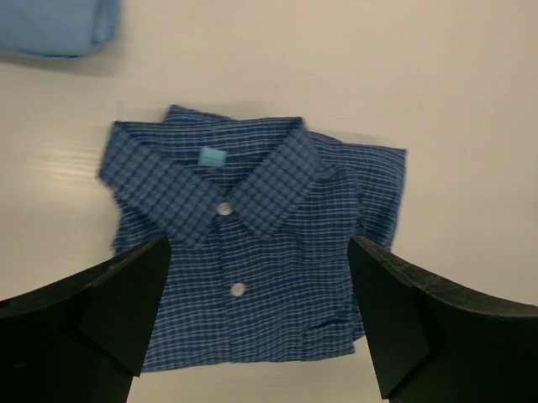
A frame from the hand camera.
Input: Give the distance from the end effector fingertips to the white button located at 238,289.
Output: 17.2 centimetres from the fingertips.
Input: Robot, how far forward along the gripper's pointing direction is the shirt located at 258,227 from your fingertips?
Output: 8.4 centimetres.
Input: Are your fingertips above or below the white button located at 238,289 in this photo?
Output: In the photo, the fingertips are above the white button located at 238,289.
